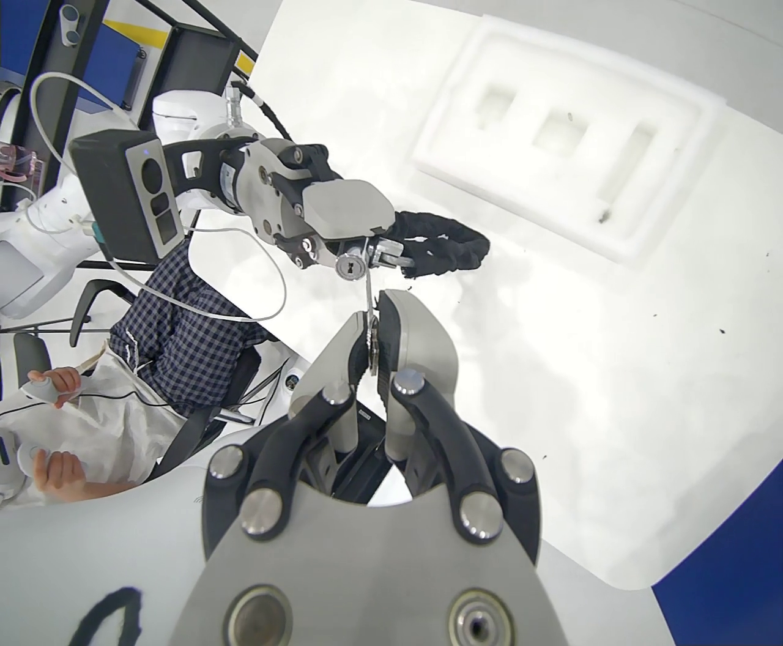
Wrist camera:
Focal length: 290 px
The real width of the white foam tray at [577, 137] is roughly 0.218 metres.
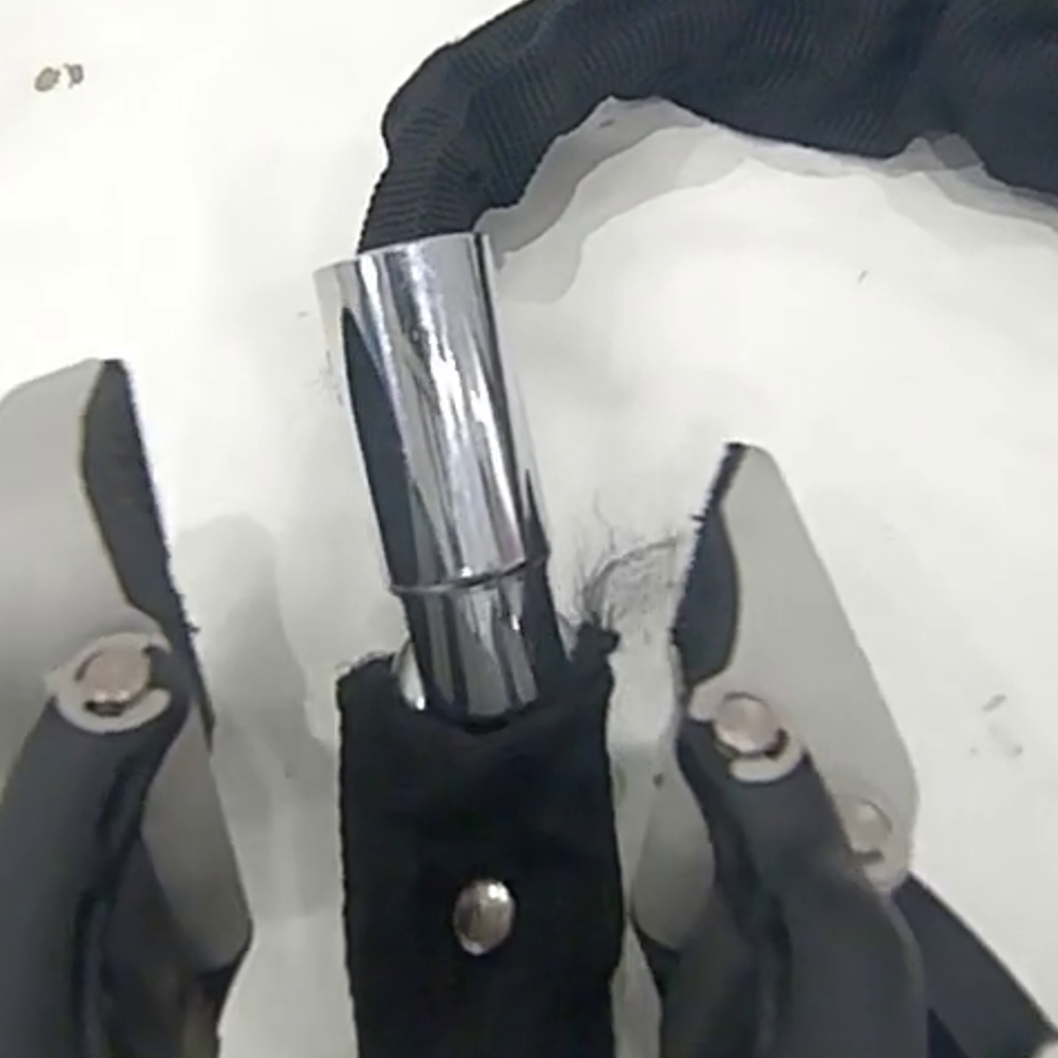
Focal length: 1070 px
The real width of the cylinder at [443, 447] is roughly 0.017 metres.
